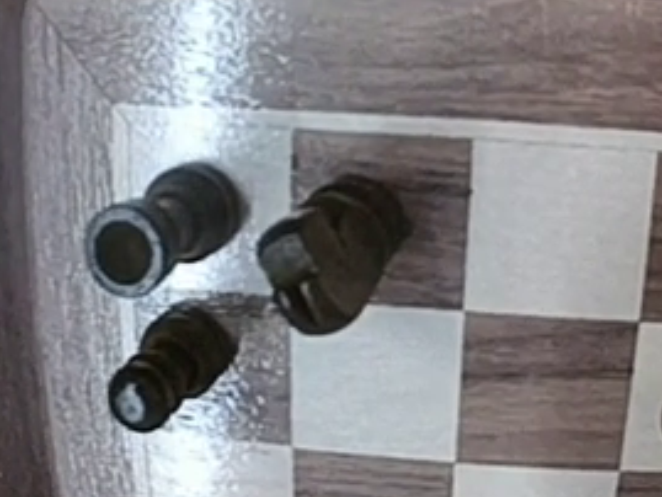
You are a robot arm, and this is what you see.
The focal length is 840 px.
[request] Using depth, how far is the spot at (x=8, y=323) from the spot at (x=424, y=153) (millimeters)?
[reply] Roughly 114 millimeters in a straight line.
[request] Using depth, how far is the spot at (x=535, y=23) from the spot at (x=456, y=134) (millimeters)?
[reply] Roughly 22 millimeters in a straight line.
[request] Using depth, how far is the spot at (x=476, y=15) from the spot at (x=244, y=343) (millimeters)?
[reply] Roughly 70 millimeters in a straight line.
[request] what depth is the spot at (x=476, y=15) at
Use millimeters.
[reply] Roughly 128 millimeters.
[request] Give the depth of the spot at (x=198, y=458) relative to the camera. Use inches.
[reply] I'd say 6.3 inches.
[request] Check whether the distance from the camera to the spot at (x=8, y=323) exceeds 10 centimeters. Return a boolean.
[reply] true
